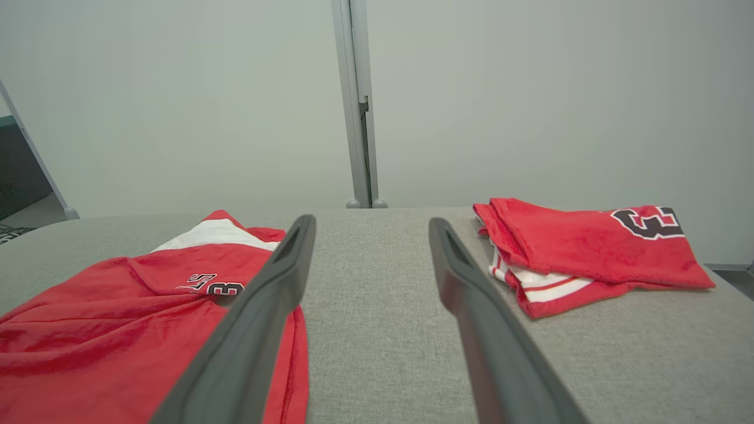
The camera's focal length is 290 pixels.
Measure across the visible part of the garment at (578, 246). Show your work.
Physical size ~ 20.8 cm
Opposite edges: (492, 262), (681, 229)
Size in pixels = sqrt((681 - 492)**2 + (262 - 229)**2) = 192 px
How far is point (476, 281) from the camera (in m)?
0.078
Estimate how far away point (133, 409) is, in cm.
18.3
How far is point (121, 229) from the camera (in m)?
0.461
